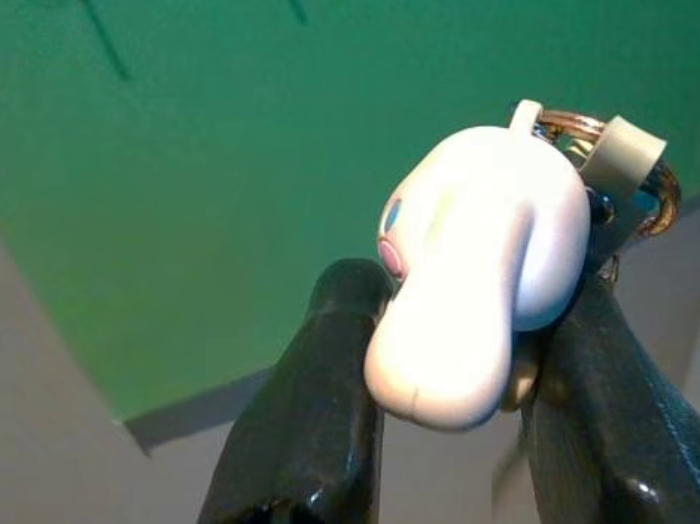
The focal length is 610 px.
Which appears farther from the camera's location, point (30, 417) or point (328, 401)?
point (30, 417)

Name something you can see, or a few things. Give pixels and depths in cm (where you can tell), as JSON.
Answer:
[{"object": "white plush charm", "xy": [480, 274], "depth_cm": 6.7}, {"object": "metal key ring", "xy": [670, 200]}]

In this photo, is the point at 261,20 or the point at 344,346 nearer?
the point at 344,346

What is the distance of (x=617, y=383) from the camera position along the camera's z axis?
2.61 inches

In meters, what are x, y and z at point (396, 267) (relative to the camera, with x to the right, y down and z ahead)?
(0.006, 0.001, 0.077)

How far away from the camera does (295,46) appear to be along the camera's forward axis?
342 millimetres

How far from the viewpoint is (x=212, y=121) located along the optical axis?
0.351 metres

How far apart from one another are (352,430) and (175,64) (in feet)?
0.996

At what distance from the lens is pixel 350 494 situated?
6.4cm

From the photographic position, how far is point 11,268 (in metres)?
0.378

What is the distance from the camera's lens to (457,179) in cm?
7.4

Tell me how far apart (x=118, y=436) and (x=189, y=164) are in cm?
24.0

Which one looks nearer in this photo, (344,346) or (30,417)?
(344,346)

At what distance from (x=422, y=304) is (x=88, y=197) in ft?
1.077

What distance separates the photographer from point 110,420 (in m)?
0.470

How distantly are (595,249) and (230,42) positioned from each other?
0.289 meters

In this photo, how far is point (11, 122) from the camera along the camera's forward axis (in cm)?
32.0

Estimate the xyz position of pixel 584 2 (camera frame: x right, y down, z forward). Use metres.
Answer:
(0.154, -0.171, 0.382)
